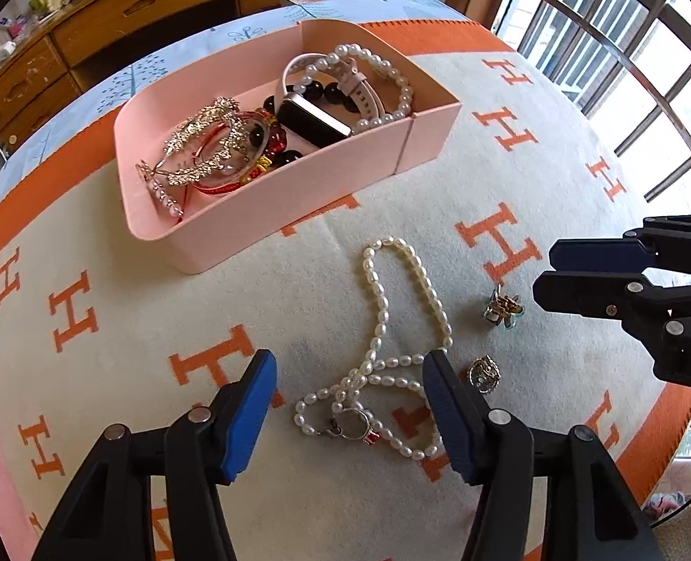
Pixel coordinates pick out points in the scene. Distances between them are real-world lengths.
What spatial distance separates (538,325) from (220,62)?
26.6 centimetres

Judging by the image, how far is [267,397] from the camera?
9.9 centimetres

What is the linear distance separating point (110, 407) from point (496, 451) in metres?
0.185

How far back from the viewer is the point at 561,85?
3.570 feet

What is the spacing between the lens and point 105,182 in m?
0.167

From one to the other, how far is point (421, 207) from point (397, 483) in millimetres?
151

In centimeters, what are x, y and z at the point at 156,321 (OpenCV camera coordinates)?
(-10.2, 2.2, 14.2)

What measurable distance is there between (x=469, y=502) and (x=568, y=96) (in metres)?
1.963

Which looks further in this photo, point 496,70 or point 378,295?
point 496,70

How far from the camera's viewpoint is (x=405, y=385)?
0.454ft

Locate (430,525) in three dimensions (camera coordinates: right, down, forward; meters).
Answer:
(0.045, 0.128, 0.117)

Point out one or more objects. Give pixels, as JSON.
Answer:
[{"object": "small ring", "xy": [355, 427]}, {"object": "pearl necklace", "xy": [382, 317]}]

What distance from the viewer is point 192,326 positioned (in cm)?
14.3

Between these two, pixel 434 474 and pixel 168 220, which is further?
pixel 168 220

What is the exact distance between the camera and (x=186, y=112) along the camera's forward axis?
17.7 centimetres

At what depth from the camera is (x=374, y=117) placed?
166mm

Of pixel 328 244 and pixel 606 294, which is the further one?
pixel 328 244

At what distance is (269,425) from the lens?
13.1cm
